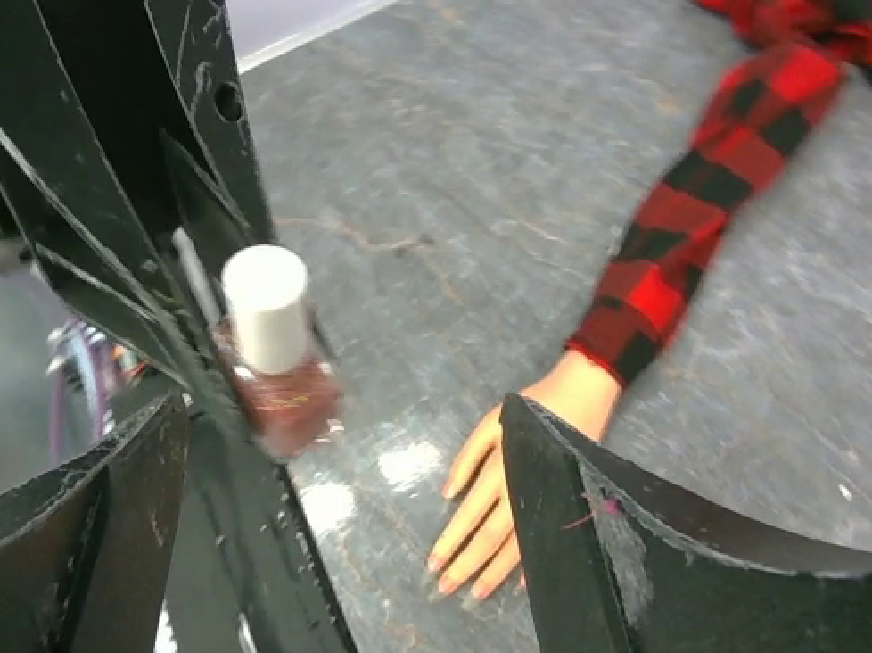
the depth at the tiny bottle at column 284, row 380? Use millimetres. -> 164
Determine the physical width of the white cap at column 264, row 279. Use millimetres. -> 16
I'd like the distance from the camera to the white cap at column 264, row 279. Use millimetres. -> 142
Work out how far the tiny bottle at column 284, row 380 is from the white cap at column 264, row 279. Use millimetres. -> 32
